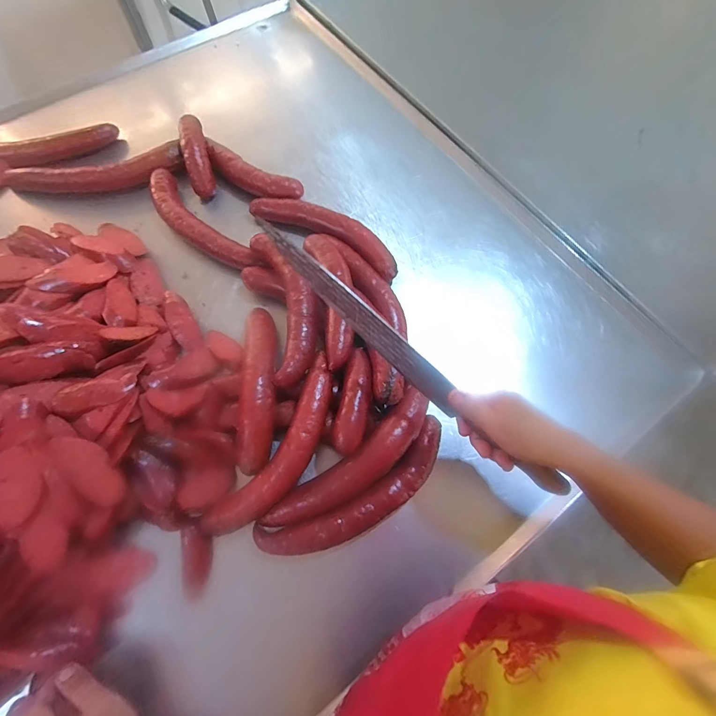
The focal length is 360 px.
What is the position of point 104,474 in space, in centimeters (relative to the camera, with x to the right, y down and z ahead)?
(-26.7, 12.3, 37.4)

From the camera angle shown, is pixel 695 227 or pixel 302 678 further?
pixel 695 227

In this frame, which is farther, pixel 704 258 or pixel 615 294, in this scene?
pixel 704 258

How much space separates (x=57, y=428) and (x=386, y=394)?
0.35 metres

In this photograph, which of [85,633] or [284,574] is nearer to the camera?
[85,633]

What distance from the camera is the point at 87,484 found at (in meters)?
0.36

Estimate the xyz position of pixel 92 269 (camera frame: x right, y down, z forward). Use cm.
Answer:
(-38.0, -12.6, 50.9)

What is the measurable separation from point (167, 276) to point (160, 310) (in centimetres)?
8.3

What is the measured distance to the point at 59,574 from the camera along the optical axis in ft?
1.22

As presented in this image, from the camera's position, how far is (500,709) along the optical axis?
18.6cm

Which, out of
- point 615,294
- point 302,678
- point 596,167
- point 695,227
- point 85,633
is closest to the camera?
point 85,633

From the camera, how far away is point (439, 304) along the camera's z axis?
669 millimetres

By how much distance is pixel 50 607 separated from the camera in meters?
0.37

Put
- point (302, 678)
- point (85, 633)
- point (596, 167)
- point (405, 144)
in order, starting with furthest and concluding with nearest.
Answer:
1. point (596, 167)
2. point (405, 144)
3. point (302, 678)
4. point (85, 633)

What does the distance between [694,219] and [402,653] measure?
46.80 inches

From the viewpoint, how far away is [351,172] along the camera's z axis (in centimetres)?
63.9

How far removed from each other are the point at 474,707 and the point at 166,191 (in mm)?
699

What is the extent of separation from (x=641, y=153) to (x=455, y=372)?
747 mm

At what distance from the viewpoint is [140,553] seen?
0.41 m

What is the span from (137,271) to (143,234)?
0.08m

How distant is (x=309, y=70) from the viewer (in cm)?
71.9

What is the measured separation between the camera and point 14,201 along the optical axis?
2.000 feet

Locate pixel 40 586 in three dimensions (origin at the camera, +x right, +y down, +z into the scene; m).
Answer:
(-0.326, 0.235, 0.366)
